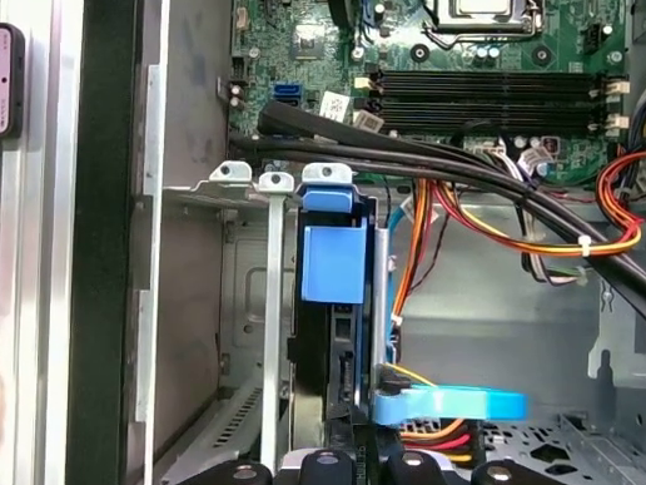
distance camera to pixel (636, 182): 28 cm
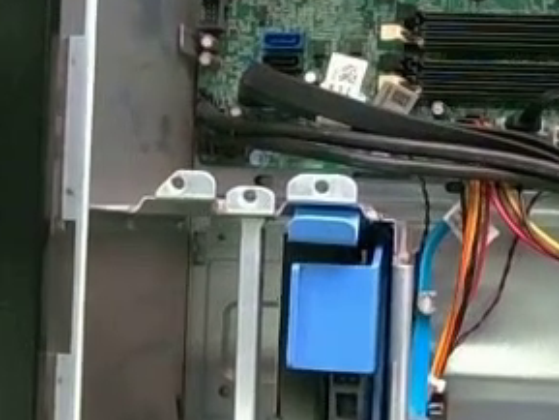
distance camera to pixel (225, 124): 29 cm
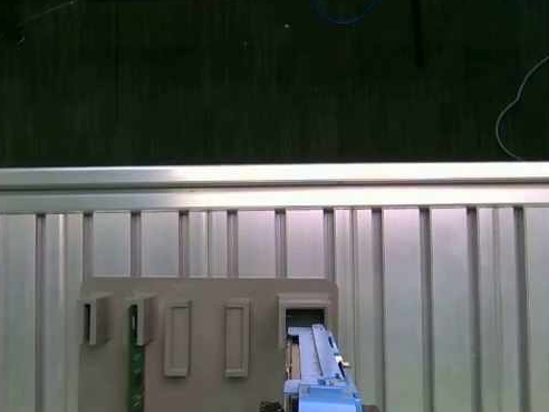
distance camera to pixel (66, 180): 37 cm
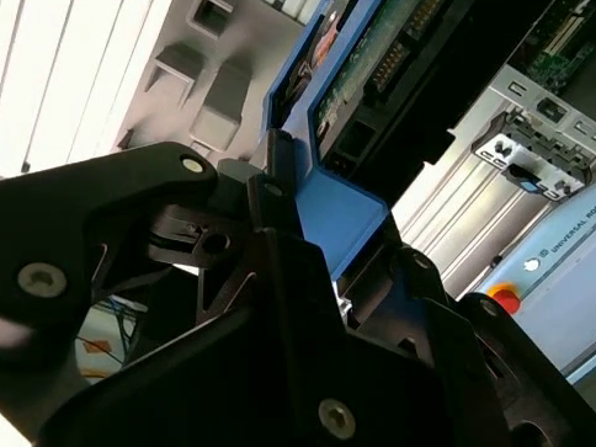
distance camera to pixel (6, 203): 8 cm
